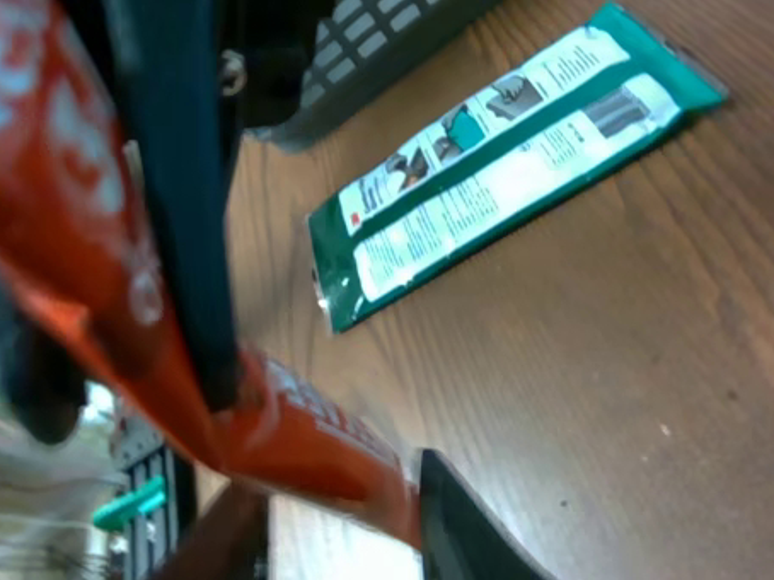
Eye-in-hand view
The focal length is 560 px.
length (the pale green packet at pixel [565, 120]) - 30.3 cm
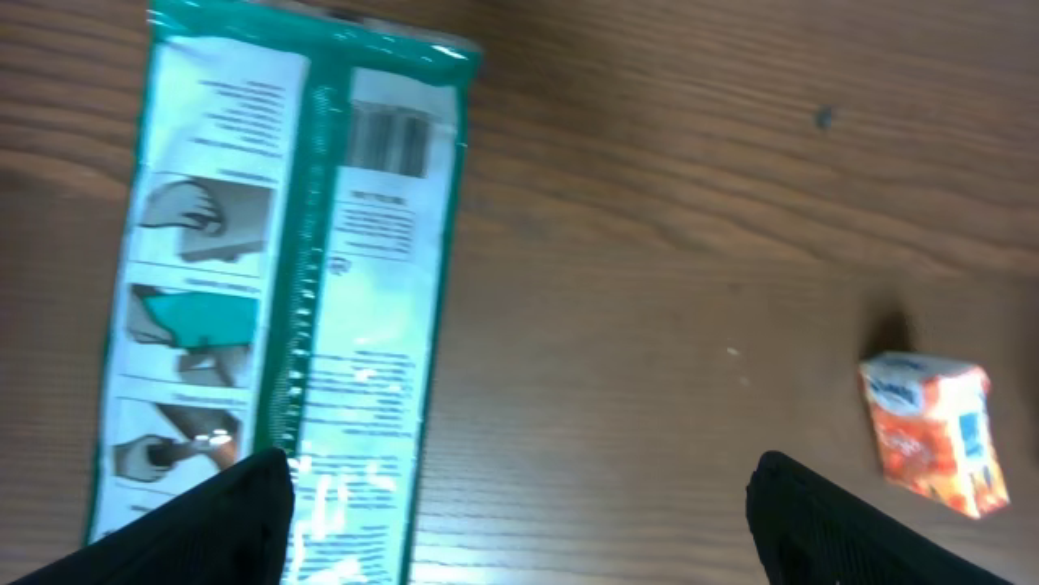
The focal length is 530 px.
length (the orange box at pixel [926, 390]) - 7.7 cm
